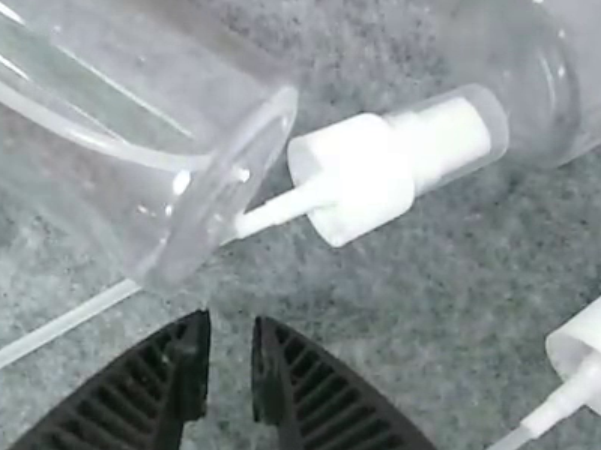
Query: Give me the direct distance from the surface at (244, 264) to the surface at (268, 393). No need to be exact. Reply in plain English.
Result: roughly 0.03 metres
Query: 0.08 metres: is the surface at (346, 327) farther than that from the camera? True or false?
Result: true
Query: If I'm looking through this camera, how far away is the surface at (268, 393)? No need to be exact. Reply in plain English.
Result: Looks like 0.12 metres.
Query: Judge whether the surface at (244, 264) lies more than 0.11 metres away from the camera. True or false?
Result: true
